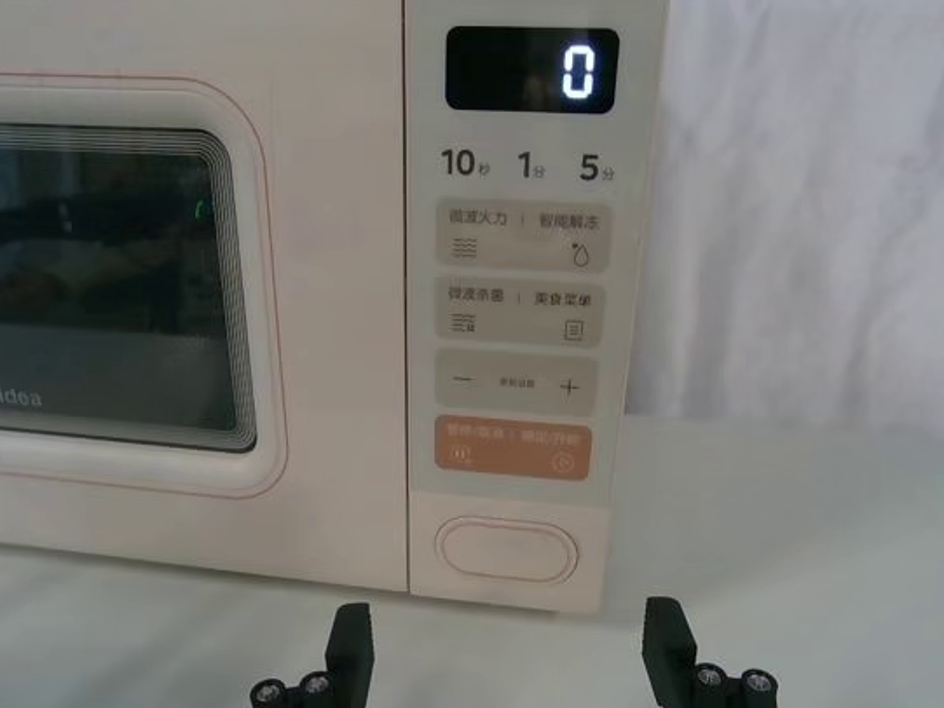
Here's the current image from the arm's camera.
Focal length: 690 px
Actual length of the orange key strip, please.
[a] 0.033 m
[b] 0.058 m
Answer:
b
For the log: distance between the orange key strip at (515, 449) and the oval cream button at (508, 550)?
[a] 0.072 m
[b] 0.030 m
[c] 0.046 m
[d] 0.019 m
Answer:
c
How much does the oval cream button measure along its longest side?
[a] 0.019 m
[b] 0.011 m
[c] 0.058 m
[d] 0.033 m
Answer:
c
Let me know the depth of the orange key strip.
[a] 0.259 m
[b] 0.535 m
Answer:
a
